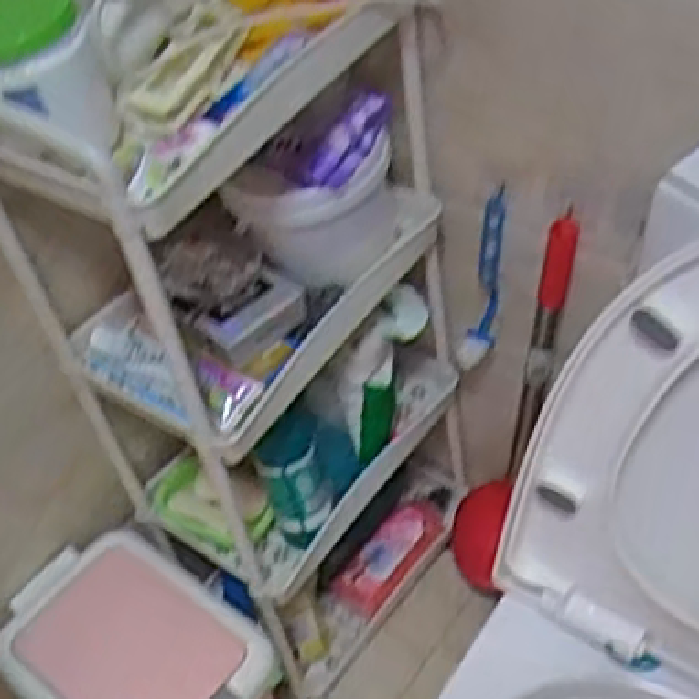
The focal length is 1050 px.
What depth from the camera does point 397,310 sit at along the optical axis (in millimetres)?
1093

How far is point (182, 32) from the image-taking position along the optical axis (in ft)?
2.677

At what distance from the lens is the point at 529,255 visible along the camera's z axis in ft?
3.582

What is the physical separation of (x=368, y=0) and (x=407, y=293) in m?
0.345

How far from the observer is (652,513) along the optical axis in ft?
2.758

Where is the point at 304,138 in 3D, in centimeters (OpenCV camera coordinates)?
(-3.8, -18.1, 89.8)

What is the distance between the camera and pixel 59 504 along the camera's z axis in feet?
3.499

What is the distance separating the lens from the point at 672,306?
720 millimetres

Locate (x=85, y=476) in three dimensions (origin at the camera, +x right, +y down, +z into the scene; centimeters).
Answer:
(-27.2, 13.1, 107.9)

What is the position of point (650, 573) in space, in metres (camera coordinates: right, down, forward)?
(0.244, 0.182, 0.858)

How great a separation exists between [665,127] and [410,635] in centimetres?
80.4

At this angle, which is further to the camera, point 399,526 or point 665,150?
point 399,526

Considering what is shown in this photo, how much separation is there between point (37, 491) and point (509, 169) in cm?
55.7

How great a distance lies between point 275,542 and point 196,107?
21.47 inches

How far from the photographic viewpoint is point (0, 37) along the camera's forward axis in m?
0.690

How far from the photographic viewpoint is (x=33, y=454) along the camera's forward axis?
3.315 ft

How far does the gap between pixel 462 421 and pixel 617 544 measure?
18.62 inches

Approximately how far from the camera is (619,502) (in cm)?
84.5

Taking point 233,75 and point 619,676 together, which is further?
point 619,676

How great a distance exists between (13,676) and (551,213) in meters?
0.697

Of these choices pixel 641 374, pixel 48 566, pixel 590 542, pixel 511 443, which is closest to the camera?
pixel 641 374

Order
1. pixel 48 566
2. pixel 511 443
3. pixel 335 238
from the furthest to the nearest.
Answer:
1. pixel 511 443
2. pixel 48 566
3. pixel 335 238

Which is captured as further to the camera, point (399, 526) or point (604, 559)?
point (399, 526)
